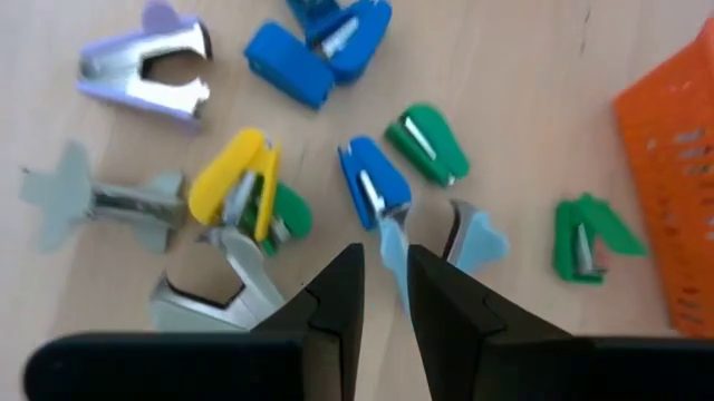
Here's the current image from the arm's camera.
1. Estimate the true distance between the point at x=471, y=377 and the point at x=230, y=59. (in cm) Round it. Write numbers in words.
Sixteen centimetres
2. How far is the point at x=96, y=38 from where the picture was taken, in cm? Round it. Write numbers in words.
Sixteen centimetres
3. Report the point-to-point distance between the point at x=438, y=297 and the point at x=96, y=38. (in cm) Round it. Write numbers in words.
Eighteen centimetres
